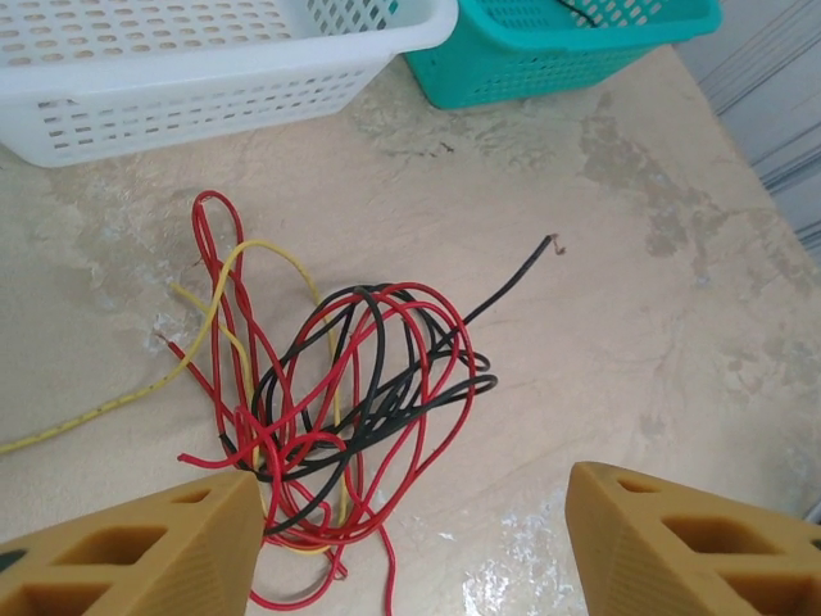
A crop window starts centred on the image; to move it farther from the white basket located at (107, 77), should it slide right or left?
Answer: right
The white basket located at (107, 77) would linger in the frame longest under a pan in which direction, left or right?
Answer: left
